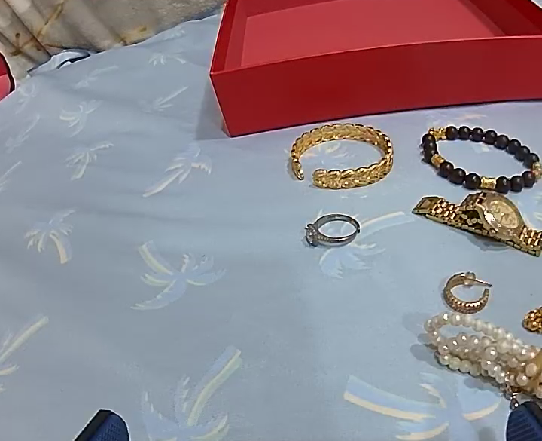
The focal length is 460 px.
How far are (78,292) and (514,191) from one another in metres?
0.221

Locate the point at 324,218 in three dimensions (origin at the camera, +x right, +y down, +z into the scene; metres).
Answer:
(0.025, -0.001, 0.214)

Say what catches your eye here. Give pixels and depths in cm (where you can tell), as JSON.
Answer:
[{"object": "dark bead bracelet", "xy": [480, 157]}, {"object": "gold hoop earring", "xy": [463, 291]}, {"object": "empty red box", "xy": [389, 84], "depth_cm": 27.5}, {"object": "pearl bracelet", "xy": [519, 368]}, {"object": "gold cuff", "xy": [341, 155], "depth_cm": 26.0}, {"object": "gold watch", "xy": [485, 217], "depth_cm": 18.0}]

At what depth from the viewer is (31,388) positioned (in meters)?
0.167

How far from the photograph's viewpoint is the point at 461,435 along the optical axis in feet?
0.400

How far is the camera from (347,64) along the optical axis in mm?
266

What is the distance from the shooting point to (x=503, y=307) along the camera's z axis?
0.157m

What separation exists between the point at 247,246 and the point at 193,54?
0.292 metres

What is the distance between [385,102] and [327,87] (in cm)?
3.9

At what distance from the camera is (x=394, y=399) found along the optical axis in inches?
5.41

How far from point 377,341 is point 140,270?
0.381 ft

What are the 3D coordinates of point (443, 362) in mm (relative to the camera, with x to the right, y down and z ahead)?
(58, 47, 143)

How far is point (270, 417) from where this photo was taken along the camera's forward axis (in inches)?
5.57

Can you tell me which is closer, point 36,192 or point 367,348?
point 367,348

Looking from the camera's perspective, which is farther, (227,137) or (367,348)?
(227,137)

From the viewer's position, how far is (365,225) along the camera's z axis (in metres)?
0.208

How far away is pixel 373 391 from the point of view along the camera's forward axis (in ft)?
0.465
